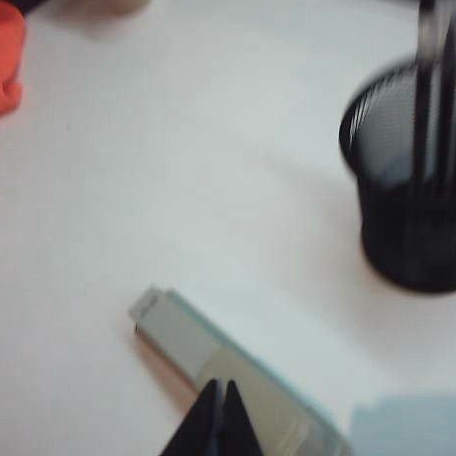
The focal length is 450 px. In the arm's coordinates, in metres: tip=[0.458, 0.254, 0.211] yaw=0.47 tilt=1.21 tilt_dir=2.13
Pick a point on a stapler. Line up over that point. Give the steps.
Stapler: at (224, 361)
Spot straight below the gripper: below the picture
Error right in the picture ≈ -0.046 m
Error up in the picture ≈ 0.053 m
Picture right, in the arm's axes = (cos(yaw), sin(yaw)) = (cos(0.47), sin(0.47)) = (0.892, 0.453)
Picture up, in the arm's axes = (-sin(yaw), cos(yaw)) = (-0.453, 0.892)
Move = error right × picture right + error up × picture up = -0.046 × (0.892, 0.453) + 0.053 × (-0.453, 0.892) = (-0.065, 0.026) m
Goal = tip + move = (0.458, 0.254) + (-0.065, 0.026) = (0.393, 0.280) m
Length of the move = √((-0.065)² + 0.026²) = 0.070 m
Lined up before the move (within 0.02 m)? 0.070 ≥ 0.02, so no
